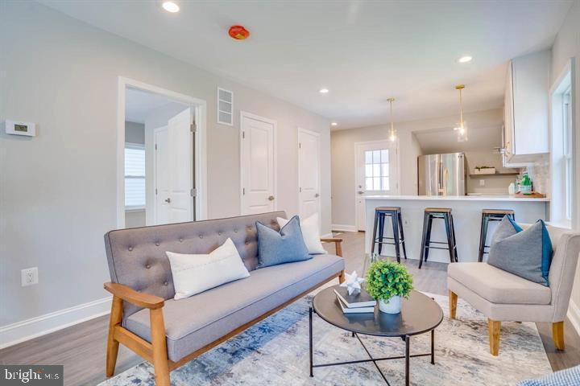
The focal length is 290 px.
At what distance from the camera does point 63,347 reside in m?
1.98

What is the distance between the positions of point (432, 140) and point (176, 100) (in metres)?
5.64

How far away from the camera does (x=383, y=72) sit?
361 centimetres

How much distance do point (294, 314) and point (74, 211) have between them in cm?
203

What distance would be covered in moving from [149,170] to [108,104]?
2.21 m

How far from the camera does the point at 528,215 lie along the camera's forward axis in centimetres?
346

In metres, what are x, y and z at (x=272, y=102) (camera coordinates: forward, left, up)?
(4.52, 0.27, 1.43)

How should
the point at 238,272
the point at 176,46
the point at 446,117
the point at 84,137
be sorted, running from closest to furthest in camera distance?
the point at 238,272 < the point at 84,137 < the point at 176,46 < the point at 446,117

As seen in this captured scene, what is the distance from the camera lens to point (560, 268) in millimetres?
1731

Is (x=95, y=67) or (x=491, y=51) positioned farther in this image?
(x=491, y=51)

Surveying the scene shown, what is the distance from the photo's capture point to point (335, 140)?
729 cm

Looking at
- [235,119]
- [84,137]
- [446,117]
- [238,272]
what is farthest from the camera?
[446,117]

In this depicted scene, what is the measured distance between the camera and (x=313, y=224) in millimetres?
2873

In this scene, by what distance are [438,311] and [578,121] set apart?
1953mm

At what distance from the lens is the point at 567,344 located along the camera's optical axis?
6.24 feet

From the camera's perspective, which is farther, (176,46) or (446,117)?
(446,117)

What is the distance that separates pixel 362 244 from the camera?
5.36 metres

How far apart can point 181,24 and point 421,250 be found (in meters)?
3.74

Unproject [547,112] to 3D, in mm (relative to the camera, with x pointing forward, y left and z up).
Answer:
(3025, -2726, 849)

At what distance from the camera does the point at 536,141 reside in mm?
3064

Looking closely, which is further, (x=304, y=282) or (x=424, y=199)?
(x=424, y=199)

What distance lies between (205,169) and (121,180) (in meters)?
0.96

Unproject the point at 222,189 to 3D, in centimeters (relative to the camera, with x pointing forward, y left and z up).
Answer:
(366, 86, 5)
